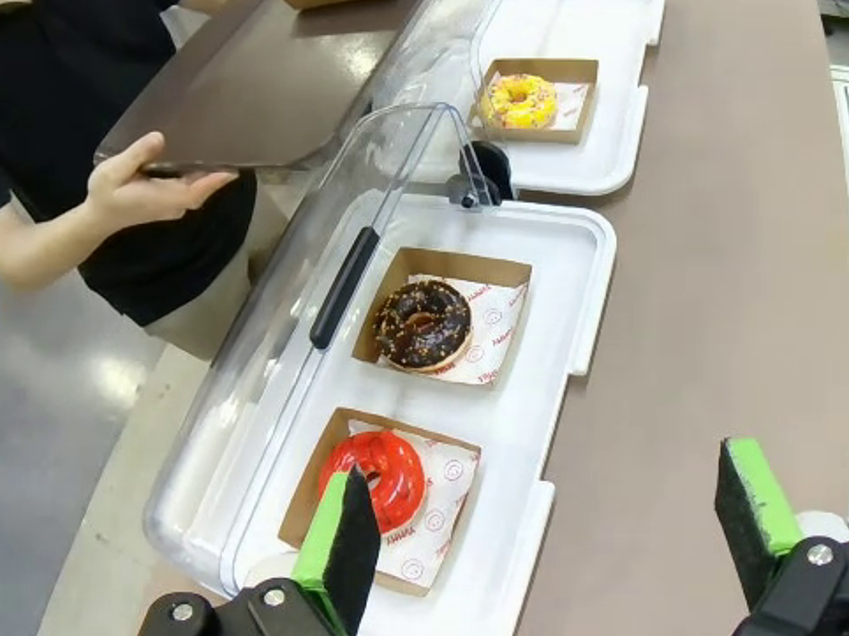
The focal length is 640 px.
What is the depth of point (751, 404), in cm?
51.1
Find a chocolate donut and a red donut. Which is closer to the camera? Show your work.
Chocolate donut: at (423, 325), depth ≈ 58.6 cm
Red donut: at (384, 457), depth ≈ 50.8 cm
Compare the depths: 50.8 < 58.6
Closer: red donut
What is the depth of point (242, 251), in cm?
82.2
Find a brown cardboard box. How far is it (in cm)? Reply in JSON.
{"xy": [340, 418], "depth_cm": 54.6}
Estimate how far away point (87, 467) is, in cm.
156.9
